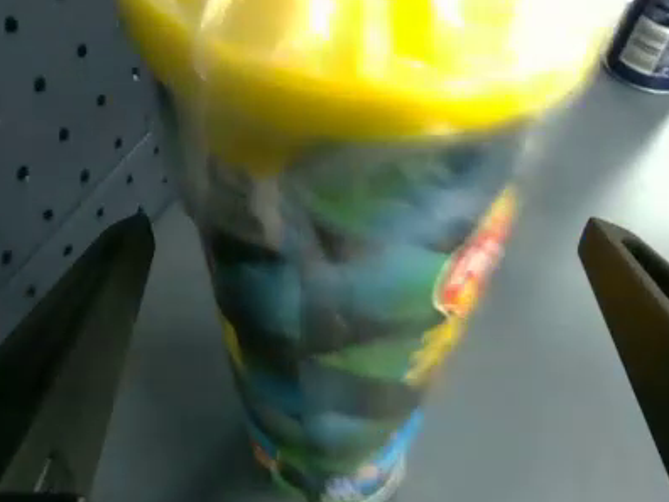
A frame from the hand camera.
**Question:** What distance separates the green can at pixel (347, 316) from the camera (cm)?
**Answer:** 10.2

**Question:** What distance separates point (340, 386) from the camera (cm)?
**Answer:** 12.5

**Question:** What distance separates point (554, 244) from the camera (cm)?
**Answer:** 30.5

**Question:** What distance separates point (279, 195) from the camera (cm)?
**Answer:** 8.0

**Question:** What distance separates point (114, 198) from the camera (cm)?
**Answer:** 27.4

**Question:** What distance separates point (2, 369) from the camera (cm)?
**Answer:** 8.2

